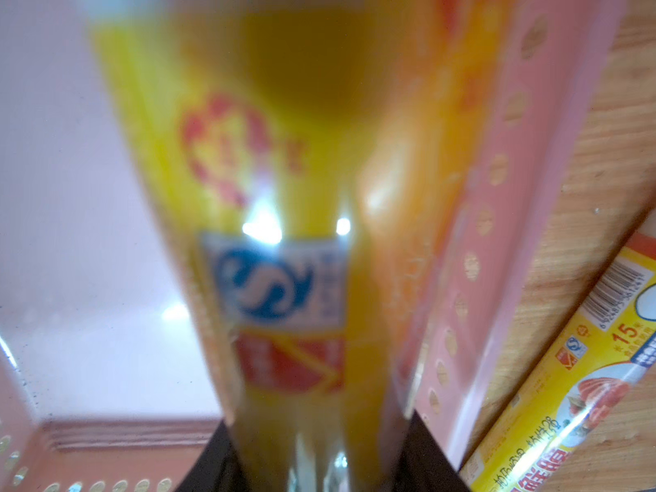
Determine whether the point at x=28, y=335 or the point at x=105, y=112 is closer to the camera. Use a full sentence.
Measured from the camera, the closer of the point at x=28, y=335 and the point at x=105, y=112 is the point at x=105, y=112.
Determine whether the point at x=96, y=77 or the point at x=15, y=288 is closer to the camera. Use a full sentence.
Measured from the camera, the closer of the point at x=96, y=77 and the point at x=15, y=288 is the point at x=96, y=77.
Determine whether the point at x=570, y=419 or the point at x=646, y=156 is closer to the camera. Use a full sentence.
Measured from the camera, the closer of the point at x=570, y=419 and the point at x=646, y=156 is the point at x=646, y=156.
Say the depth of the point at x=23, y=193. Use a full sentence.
The depth at the point at x=23, y=193 is 5.5 inches.
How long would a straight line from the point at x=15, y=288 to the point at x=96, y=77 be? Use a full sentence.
Measured point to point, the point at x=15, y=288 and the point at x=96, y=77 are 4.9 inches apart.
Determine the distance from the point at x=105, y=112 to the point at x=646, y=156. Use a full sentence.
From the point at x=105, y=112 to the point at x=646, y=156 it is 11.2 inches.
